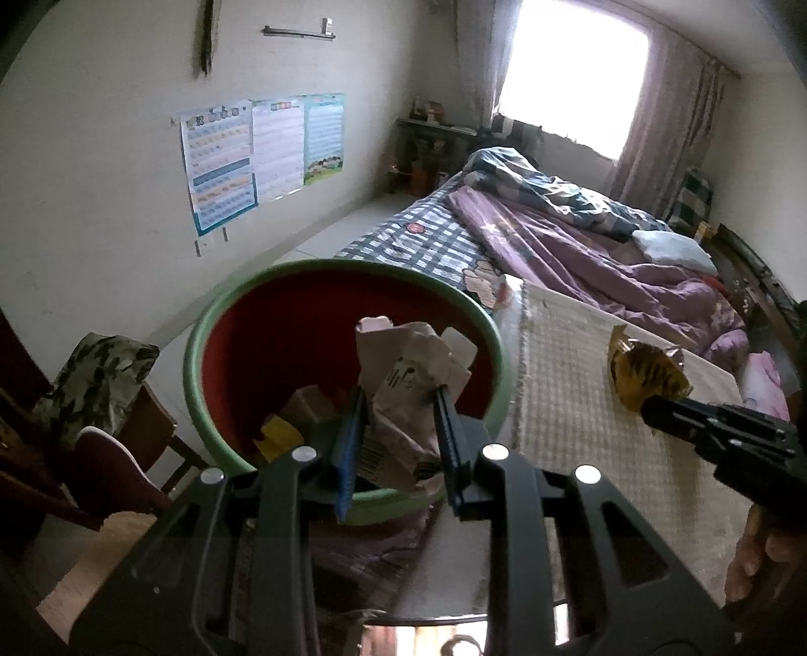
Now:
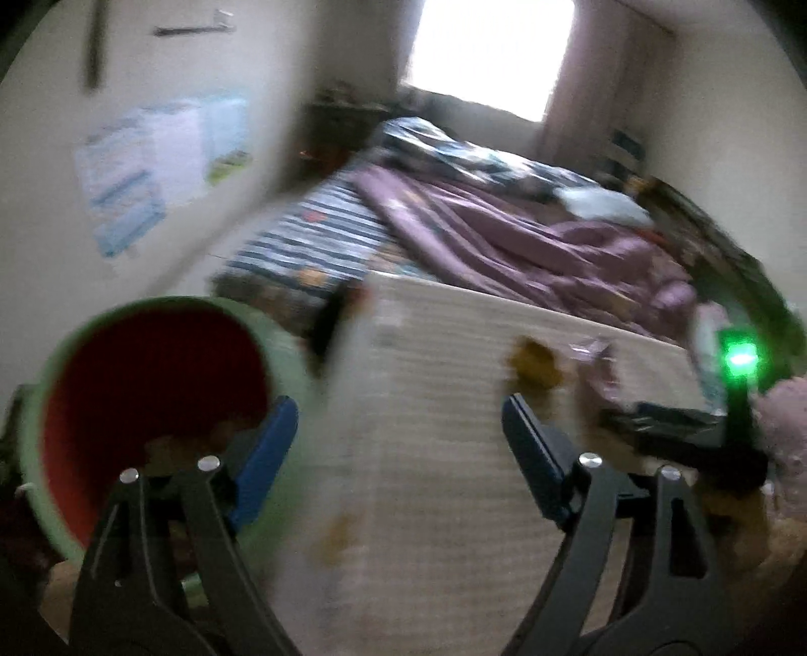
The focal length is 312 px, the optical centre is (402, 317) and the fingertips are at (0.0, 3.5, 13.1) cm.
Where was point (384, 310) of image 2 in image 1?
[518, 303]
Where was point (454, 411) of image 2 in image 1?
[577, 383]
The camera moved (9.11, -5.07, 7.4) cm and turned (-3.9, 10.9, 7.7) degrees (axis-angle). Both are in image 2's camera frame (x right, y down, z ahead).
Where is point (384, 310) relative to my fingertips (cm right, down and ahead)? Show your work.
Match in image 1: (518, 303)
Lens distortion: too large to triangulate
Depth by eye ≈ 31.9 cm
Right of the camera = (x - centre x) × depth / focal length = (384 - 402) × 31.9 / 312 = -1.8 cm
Down from the camera = (y - centre y) × depth / focal length = (310 - 317) × 31.9 / 312 = -0.7 cm
From the fingertips = (right, down, depth) - fingertips = (-1.8, -0.7, 31.9) - (0.0, 3.5, 13.1) = (-1.8, -4.2, 18.8) cm
Between the fingers? no
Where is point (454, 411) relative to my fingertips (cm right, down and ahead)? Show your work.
Match in image 1: (577, 383)
Lens distortion: large, but it has little effect on this depth
Without the rotation = (577, 383) rotated by (3.9, -10.9, -7.7) degrees = (510, 339)
Disparity in y = 339 - 411 = -72 px
Pixels from centre = 339 - 317 = 22 px
Depth = (focal length × move down - pixels from centre × move ahead) / disparity = (312 × (-5.07) - 22 × 7.4) / (-72) = (-1581.84 - 162.8) / (-72) = -1744.64 / (-72) = 24.2 cm
Right of the camera ≈ 4.2 cm
Down from the camera ≈ 7.6 cm
From the fingertips = (right, down, depth) - fingertips = (4.2, 7.6, 24.2) - (0.0, 3.5, 13.1) = (4.2, 4.1, 11.1) cm
Between the fingers? no
